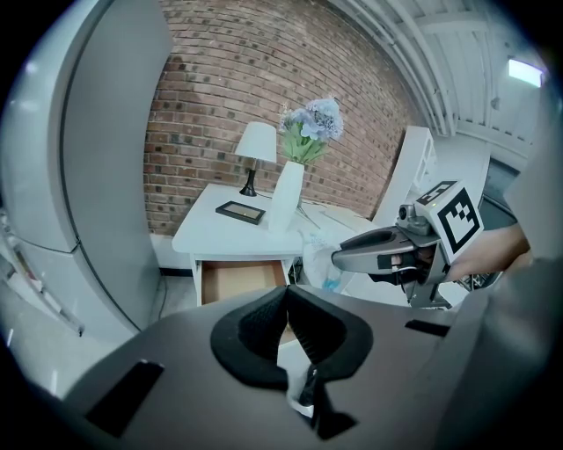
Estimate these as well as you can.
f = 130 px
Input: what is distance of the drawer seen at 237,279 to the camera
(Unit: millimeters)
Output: About 478 millimeters from the camera.
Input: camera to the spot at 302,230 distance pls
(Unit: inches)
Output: Around 19.2 inches.
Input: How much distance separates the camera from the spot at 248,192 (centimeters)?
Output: About 69.7 centimeters.
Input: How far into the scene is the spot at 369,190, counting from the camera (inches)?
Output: Estimated at 52.0 inches.
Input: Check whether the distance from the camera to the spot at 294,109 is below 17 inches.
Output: No.
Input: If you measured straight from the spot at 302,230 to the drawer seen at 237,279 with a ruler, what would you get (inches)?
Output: Just about 12.3 inches.
